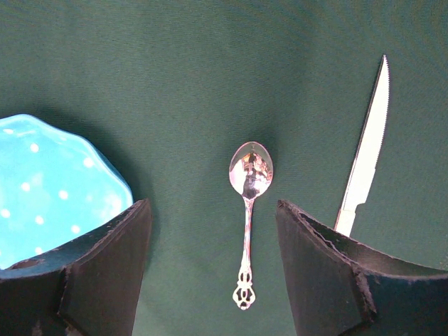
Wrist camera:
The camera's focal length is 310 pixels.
the plate seen at (28, 189) left-right offset (centimetres):
left 16.7
side offset the spoon seen at (249, 171) (centimetres):
right 2.7
L/R of the knife seen at (369, 146) w.r.t. gripper:
right
